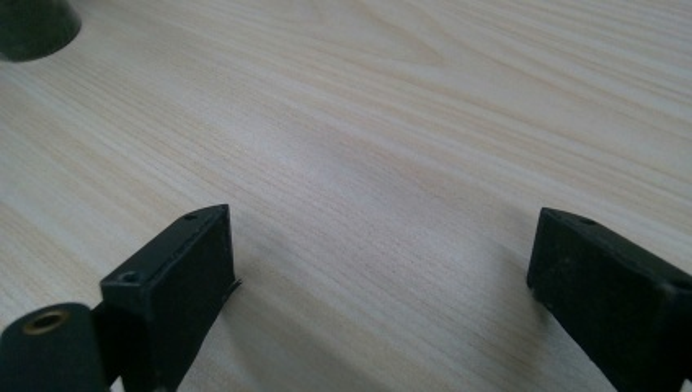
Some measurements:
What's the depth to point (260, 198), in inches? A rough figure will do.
5 inches.
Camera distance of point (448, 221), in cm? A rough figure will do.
11 centimeters.
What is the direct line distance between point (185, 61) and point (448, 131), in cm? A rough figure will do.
11 centimeters.
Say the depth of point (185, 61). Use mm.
144 millimeters.
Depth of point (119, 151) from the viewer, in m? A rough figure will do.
0.12 meters.
